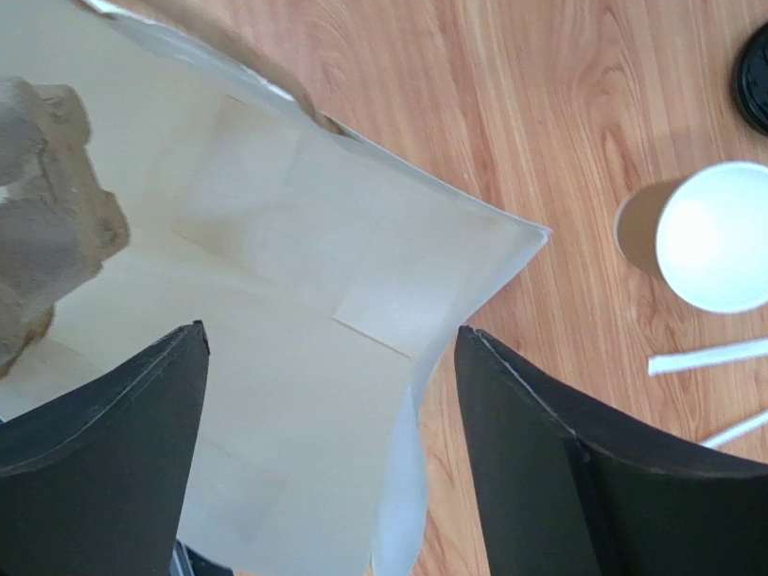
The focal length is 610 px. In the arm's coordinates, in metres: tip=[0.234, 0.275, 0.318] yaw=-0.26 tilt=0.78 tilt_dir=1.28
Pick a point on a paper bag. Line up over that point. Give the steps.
Paper bag: pixel (332, 257)
Where the gripper would land: (321, 249)
Offset right in the image: about 0.008 m
Offset up in the image: about -0.006 m
Image right, in the arm's axes = (cos(yaw), sin(yaw)) = (cos(-0.26), sin(-0.26)) = (0.966, -0.257)
Image up, in the arm's axes = (-sin(yaw), cos(yaw)) = (0.257, 0.966)
Move = offset right * image right + offset up * image up = 0.008 * (0.966, -0.257) + (-0.006) * (0.257, 0.966) = (0.006, -0.008) m
Goal = tip + move = (0.234, 0.275) + (0.006, -0.008) = (0.240, 0.267) m
Length of the move = sqrt(0.006^2 + (-0.008)^2) = 0.010 m
Lined up before the move (within 0.02 m)? 0.010 < 0.02, so yes
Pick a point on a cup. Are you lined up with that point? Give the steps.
Cup: pixel (714, 224)
Where the gripper would land: (321, 249)
Offset right in the image: about 0.231 m
Offset up in the image: about 0.018 m
Image right, in the arm's axes = (cos(yaw), sin(yaw)) = (cos(-0.26), sin(-0.26)) = (0.966, -0.257)
Image up, in the arm's axes = (-sin(yaw), cos(yaw)) = (0.257, 0.966)
Move = offset right * image right + offset up * image up = 0.231 * (0.966, -0.257) + 0.018 * (0.257, 0.966) = (0.228, -0.042) m
Goal = tip + move = (0.234, 0.275) + (0.228, -0.042) = (0.462, 0.233) m
Length of the move = sqrt(0.228^2 + (-0.042)^2) = 0.232 m
Lined up (within 0.02 m)? 0.232 >= 0.02, so no
